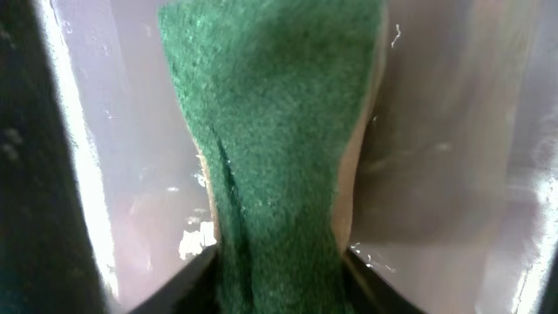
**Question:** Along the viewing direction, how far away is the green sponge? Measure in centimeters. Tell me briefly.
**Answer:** Approximately 7.0 centimetres.

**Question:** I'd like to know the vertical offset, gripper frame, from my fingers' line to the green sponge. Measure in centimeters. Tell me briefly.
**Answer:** Offset is 6.4 centimetres up.

